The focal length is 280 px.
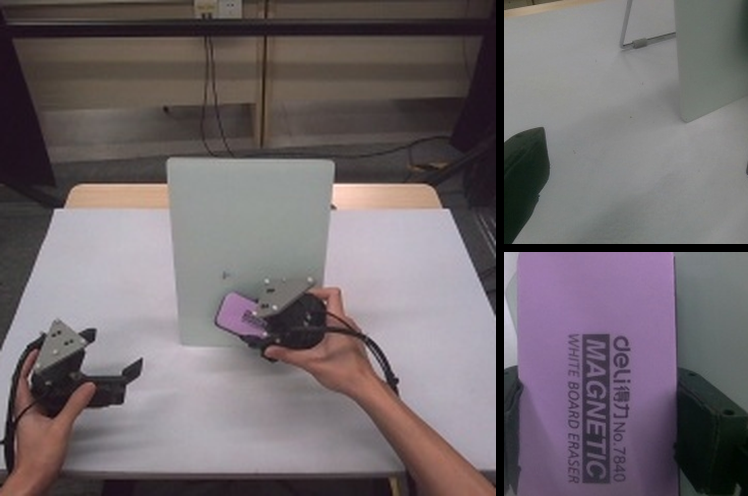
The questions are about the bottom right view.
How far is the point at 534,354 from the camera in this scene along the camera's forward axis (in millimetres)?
76

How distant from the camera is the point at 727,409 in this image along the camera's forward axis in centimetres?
7.4

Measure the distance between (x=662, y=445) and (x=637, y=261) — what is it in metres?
0.052

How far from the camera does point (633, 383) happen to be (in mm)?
79

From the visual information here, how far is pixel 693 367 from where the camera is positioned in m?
0.124

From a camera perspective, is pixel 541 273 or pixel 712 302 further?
pixel 712 302

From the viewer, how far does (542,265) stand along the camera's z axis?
0.080 meters

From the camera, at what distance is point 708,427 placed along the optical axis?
73 mm

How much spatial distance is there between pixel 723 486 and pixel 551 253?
78mm

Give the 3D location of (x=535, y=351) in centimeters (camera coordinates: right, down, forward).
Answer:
(-2.5, -0.6, 7.6)

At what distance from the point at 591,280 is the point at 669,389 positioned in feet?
0.123

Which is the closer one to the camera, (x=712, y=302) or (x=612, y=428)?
(x=612, y=428)

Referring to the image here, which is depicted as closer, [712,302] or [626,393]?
[626,393]

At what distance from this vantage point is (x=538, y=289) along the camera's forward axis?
79 mm

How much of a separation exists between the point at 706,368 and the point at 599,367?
5.6 cm

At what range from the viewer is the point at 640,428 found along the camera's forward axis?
0.260 ft

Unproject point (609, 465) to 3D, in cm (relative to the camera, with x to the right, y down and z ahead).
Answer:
(-0.5, 2.5, 7.8)

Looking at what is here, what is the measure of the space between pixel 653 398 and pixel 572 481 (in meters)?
0.032

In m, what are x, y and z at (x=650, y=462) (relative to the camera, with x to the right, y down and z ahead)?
(0.006, 0.024, 0.080)

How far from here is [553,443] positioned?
0.250 ft
